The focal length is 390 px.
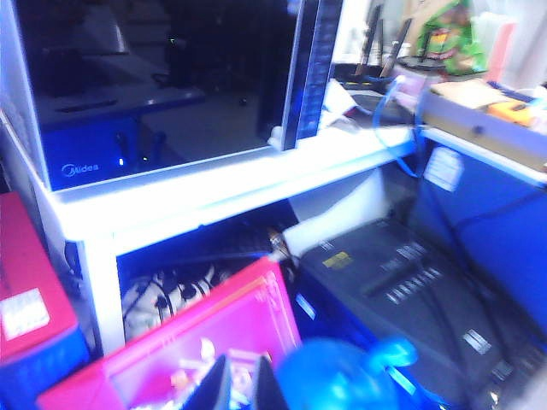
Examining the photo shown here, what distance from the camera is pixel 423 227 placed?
0.838 m

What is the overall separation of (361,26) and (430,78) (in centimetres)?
39.3

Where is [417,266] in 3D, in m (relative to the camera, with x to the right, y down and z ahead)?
(0.263, 0.118, 0.751)

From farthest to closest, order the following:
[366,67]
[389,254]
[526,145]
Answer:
[366,67]
[389,254]
[526,145]

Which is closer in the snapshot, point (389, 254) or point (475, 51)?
point (389, 254)

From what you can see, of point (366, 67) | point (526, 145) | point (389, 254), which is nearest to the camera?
point (526, 145)

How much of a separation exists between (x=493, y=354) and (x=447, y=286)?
139 mm

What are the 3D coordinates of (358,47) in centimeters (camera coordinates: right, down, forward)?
(25.3, -51.8, 127.2)

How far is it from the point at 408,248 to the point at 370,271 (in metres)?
0.124

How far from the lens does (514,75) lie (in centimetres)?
112.9

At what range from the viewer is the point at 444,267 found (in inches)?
29.89

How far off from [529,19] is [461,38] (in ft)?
0.675

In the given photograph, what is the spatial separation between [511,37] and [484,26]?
0.084 m

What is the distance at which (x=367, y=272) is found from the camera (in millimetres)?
717

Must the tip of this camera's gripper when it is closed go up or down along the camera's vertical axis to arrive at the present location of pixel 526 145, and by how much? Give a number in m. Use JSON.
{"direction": "up", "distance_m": 0.139}

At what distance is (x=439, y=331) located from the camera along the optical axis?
2.058 feet

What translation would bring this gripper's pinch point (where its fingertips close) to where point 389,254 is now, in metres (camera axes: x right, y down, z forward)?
(0.224, 0.057, 0.675)

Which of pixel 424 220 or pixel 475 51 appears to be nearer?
pixel 424 220

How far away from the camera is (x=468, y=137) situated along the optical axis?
75.7cm

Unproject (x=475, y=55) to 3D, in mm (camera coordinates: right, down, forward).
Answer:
(530, -409, 1063)

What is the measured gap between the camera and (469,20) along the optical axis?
1.027m

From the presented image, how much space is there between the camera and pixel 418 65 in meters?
1.015

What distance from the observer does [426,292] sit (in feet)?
2.284

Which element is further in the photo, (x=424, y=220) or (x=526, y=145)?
(x=424, y=220)

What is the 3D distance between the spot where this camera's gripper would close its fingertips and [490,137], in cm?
74.3

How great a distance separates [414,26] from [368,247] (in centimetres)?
79.4
